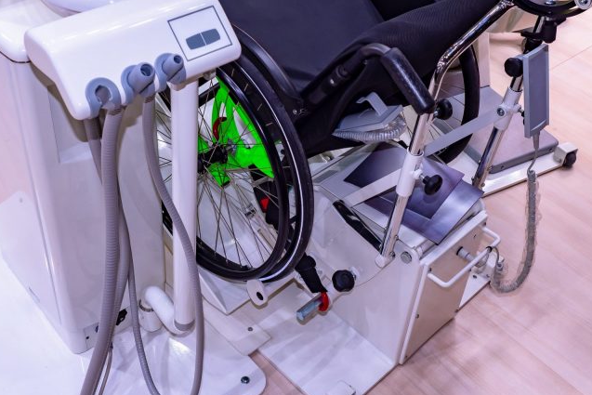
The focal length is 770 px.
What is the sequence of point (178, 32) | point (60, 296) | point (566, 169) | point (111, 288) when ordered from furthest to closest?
point (566, 169), point (60, 296), point (111, 288), point (178, 32)

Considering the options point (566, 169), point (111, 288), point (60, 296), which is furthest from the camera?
point (566, 169)

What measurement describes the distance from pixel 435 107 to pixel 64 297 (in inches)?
30.8

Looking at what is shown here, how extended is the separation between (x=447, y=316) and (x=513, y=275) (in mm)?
229

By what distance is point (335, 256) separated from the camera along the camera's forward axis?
1.59 meters

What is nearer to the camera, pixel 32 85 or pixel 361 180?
pixel 32 85

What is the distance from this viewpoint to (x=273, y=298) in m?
1.73

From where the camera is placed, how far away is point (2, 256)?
69.1 inches

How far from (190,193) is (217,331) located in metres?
0.51

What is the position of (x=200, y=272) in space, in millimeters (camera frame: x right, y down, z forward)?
(-203, 159, 1648)

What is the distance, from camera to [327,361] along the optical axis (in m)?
1.63

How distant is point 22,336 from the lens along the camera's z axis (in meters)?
1.60

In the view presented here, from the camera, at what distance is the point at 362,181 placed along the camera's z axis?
1503 millimetres

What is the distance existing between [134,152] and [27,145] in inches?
7.5

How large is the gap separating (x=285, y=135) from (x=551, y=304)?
35.2 inches

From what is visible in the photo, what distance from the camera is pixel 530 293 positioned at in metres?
1.81

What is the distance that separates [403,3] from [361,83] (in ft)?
1.41

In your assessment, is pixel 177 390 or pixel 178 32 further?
pixel 177 390

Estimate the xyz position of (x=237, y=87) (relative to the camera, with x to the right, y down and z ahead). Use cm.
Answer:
(-10, -18, 127)

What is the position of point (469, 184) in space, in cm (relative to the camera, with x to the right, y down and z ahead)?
(35, -3, 155)

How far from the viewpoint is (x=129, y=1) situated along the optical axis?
1.02 m

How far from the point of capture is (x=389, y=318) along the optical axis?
5.19 feet

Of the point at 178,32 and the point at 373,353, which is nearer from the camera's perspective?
the point at 178,32
